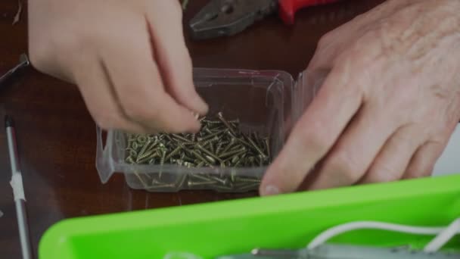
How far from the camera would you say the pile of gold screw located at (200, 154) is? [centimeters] Depth: 48.2cm.
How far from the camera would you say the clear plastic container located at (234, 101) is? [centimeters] Depth: 51.2cm.
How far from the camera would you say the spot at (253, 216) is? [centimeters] Depth: 35.8cm.
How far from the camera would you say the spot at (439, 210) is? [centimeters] Depth: 38.1cm.
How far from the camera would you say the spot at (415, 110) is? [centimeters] Depth: 42.0cm.
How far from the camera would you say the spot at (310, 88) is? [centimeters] Depth: 45.4cm.
